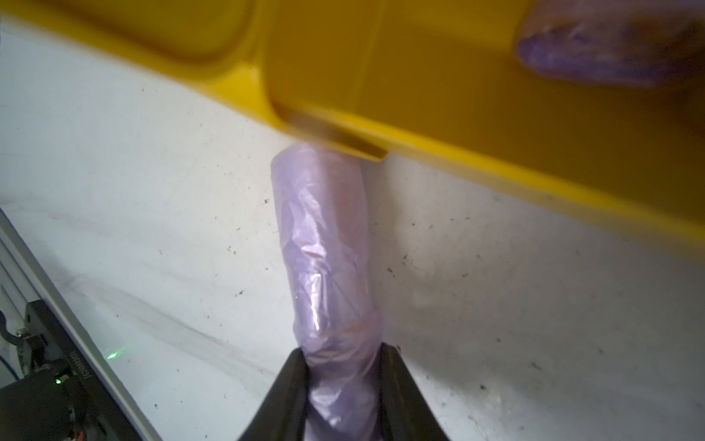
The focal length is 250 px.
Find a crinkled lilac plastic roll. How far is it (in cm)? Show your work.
Location: (317, 176)
Edge pixels: (292, 297), (368, 287)
Span in pixels = √((368 − 292)² + (297 − 287)²) = 77 px
Physical span ≈ 2.7 cm
Depth = focal length × physical span / span in pixels = 250 × 2.7 / 77 = 8.8 cm
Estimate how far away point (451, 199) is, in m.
0.093
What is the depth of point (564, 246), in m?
0.081
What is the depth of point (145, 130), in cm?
16.3
